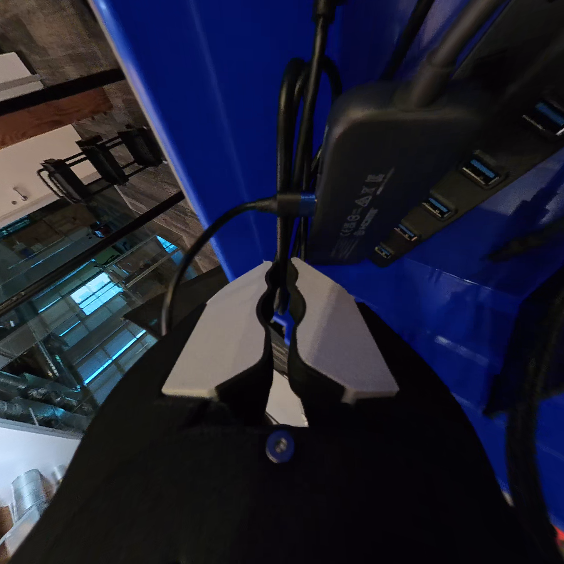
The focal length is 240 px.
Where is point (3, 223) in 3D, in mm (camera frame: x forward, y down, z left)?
(2585, -637, 3047)

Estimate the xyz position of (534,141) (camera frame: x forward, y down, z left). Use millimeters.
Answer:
(84, -50, -89)

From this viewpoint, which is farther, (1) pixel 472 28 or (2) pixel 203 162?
(2) pixel 203 162

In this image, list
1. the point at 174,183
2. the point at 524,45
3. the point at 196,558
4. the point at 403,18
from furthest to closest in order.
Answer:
the point at 174,183
the point at 403,18
the point at 524,45
the point at 196,558

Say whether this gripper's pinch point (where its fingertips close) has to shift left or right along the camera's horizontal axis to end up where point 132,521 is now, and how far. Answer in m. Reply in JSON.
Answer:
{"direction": "left", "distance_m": 0.026}

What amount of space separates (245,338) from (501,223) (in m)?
0.141

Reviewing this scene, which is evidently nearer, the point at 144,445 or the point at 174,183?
the point at 144,445

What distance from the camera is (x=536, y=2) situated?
0.217ft

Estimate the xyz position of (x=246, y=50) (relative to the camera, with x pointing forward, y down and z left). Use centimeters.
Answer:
(8.7, -8.5, 1.3)

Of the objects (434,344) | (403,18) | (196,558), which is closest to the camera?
(196,558)

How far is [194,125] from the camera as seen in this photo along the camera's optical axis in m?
0.086

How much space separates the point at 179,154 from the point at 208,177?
1.5cm

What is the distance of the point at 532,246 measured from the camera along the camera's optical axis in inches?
4.35

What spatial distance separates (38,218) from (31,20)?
317.1 centimetres

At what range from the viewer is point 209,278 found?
73.5 cm

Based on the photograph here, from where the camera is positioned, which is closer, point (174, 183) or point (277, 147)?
point (277, 147)

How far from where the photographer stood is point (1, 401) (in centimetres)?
283.2

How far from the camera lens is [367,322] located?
8.4 cm

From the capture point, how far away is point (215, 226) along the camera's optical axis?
0.105 m

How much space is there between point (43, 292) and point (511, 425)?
617.9cm

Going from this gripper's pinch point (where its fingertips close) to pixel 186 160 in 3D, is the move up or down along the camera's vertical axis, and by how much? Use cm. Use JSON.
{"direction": "up", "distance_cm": 3.6}

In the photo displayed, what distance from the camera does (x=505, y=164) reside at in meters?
0.092

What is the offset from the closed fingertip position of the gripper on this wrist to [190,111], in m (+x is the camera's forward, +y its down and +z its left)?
(-0.059, -0.049, 0.033)

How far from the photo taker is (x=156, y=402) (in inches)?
2.38

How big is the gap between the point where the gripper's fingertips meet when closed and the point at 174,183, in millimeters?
2383

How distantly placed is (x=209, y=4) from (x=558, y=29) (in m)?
0.102

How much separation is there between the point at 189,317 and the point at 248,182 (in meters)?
0.070
